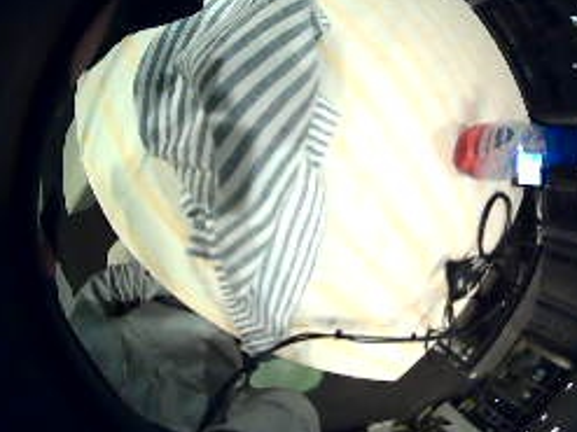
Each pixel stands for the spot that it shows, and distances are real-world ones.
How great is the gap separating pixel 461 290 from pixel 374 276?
0.725ft

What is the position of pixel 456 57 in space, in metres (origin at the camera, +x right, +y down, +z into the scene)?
(0.284, -0.287, 0.161)

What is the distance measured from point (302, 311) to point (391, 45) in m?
0.394

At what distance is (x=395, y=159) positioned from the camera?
0.203 meters

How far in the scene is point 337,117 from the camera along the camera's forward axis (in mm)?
181

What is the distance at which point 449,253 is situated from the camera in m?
0.237

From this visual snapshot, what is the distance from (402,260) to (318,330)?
15.8 cm

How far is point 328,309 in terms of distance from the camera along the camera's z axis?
0.240 m

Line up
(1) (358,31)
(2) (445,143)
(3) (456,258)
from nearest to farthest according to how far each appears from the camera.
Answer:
(1) (358,31) → (2) (445,143) → (3) (456,258)

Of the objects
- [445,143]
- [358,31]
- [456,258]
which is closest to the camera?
[358,31]

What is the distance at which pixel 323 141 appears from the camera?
185 mm

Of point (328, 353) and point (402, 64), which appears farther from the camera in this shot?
point (328, 353)

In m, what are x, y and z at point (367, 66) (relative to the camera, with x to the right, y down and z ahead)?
(0.090, -0.190, 0.177)

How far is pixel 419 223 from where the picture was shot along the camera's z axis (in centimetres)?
22.1

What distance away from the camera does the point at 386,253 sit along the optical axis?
0.747ft

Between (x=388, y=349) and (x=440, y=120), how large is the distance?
16.11 inches

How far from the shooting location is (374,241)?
0.223 m

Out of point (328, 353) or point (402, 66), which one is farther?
point (328, 353)

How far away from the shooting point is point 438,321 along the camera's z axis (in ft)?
0.877

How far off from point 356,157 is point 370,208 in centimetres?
6.4

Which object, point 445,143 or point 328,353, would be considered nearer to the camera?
point 445,143

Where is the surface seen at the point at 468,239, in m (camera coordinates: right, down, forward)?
(0.313, 0.054, 0.235)

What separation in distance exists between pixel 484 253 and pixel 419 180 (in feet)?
0.854
